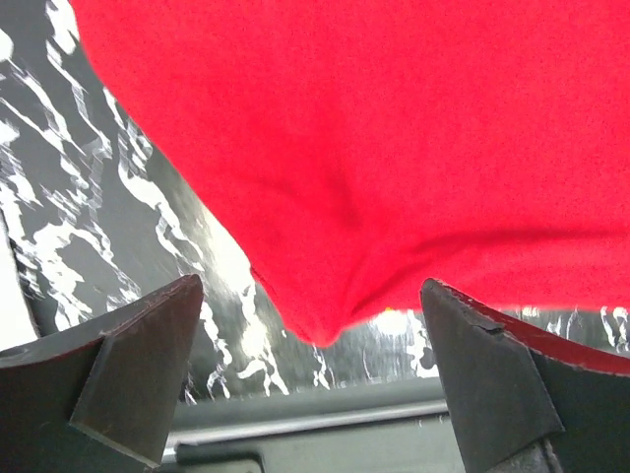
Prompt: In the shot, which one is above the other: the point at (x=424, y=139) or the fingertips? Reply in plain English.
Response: The point at (x=424, y=139) appears above the fingertips in the shot.

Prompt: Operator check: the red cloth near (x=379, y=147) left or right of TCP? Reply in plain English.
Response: Going by the photo, right.

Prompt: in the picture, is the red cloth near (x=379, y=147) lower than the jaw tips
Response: No.

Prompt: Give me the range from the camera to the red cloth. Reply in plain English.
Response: About 266 mm.

